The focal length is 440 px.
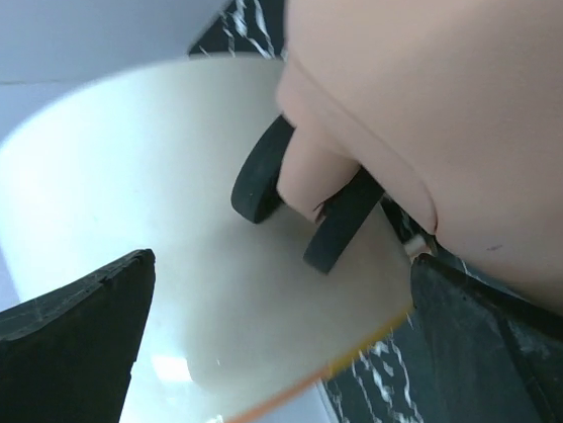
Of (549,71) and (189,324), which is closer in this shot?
(549,71)

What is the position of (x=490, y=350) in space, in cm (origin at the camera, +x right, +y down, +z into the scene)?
(4.5, 3.0, 9.2)

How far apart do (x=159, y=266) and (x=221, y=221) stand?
0.034 m

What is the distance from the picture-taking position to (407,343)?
38.0cm

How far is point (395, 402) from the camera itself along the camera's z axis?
40.7 cm

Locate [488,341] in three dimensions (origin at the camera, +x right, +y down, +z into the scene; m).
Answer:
(0.045, 0.028, 0.093)

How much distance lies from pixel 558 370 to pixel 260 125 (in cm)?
17.2

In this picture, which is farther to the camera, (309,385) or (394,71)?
(309,385)

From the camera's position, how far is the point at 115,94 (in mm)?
206

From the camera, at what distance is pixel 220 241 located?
0.650 ft

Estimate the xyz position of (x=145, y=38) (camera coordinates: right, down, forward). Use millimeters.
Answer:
(-136, -172, 434)

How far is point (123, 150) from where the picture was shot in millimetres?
203

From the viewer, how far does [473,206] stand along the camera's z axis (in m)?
0.087

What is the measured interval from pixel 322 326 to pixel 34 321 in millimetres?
140

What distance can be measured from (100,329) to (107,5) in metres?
0.344

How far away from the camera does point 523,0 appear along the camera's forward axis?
65 millimetres

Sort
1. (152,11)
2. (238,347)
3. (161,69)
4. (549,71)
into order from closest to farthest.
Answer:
(549,71) → (238,347) → (161,69) → (152,11)

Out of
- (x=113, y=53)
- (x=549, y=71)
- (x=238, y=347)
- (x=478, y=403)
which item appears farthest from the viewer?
(x=113, y=53)

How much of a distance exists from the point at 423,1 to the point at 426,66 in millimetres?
11

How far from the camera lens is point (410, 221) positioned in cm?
34.4

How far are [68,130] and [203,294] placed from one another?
102 millimetres

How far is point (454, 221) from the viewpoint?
9.3 cm
